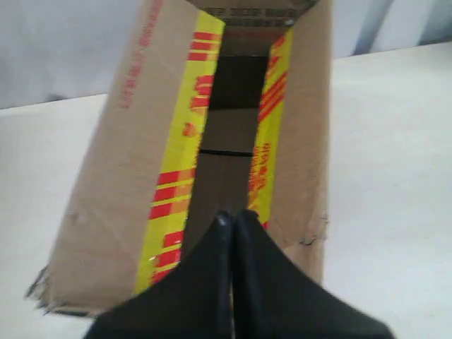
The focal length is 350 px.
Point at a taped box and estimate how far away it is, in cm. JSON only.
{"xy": [212, 125], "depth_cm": 52.9}
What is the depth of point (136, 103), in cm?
29.9
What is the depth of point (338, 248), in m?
0.428
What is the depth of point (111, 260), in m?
0.243
